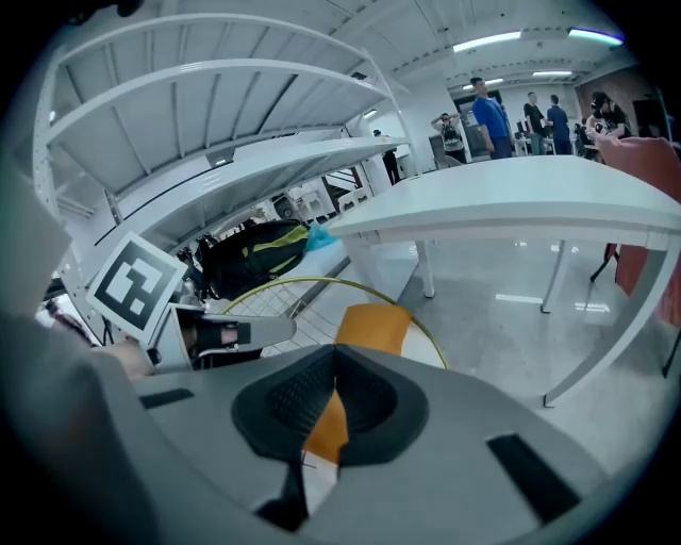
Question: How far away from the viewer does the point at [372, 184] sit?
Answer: The point at [372, 184] is at a depth of 162.6 centimetres.

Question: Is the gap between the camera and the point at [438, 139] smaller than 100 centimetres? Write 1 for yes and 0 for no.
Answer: 0

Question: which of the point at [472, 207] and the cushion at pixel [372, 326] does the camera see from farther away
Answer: Looking at the point at [472, 207] and the cushion at pixel [372, 326], the one further back is the cushion at pixel [372, 326].

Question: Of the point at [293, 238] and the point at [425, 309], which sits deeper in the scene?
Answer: Of the point at [293, 238] and the point at [425, 309], the one sitting further away is the point at [425, 309].

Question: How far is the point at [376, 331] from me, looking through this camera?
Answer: Relative to the camera, the point at [376, 331] sits at a depth of 32.5 centimetres.

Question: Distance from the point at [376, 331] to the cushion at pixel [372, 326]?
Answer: The point at [376, 331] lies at a distance from the cushion at pixel [372, 326] of about 1.4 centimetres.

